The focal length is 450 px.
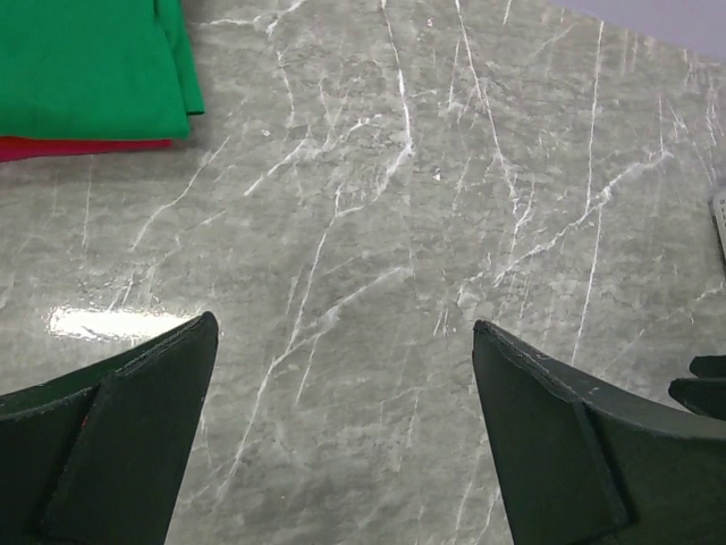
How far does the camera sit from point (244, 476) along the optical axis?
13.25 inches

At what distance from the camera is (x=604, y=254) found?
51.0 cm

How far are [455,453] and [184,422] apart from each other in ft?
1.06

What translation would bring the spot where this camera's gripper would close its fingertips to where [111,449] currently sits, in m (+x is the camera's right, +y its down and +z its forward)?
(-0.044, 0.017, -0.061)

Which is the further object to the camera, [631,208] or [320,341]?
[631,208]

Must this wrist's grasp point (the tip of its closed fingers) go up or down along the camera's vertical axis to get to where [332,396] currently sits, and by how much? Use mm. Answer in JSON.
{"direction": "down", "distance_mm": 84}

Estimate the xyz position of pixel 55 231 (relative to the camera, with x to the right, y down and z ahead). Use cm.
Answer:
(-23.4, -3.4, 33.5)

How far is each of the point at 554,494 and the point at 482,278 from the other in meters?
0.37

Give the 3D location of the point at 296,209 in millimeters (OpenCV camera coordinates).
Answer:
(-59, -60, 402)

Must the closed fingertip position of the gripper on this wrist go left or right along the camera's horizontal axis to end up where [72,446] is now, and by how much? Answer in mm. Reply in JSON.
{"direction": "left", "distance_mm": 44}

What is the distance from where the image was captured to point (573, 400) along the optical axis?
0.267 ft

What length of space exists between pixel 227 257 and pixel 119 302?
0.290ft

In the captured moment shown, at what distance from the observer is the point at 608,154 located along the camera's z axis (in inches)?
21.84

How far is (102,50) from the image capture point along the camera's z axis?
0.999ft

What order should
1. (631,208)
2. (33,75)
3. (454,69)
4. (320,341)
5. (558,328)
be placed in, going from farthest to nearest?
1. (631,208)
2. (454,69)
3. (558,328)
4. (320,341)
5. (33,75)

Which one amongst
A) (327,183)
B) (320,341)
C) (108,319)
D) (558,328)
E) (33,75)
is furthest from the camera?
(558,328)

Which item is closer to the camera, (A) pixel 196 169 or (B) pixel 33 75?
(B) pixel 33 75

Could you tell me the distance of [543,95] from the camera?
1.780 feet

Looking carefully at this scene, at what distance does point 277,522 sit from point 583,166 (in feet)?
1.66

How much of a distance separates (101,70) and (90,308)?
0.17 m

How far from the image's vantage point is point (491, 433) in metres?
0.12

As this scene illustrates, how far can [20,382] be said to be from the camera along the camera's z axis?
0.31 metres

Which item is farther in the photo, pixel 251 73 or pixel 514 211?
pixel 514 211

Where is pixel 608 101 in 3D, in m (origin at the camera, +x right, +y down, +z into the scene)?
(0.326, -0.229, 0.580)

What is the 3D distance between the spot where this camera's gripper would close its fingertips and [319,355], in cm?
23.5

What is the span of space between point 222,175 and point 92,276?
0.435 ft

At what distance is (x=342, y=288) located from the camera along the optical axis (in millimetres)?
398
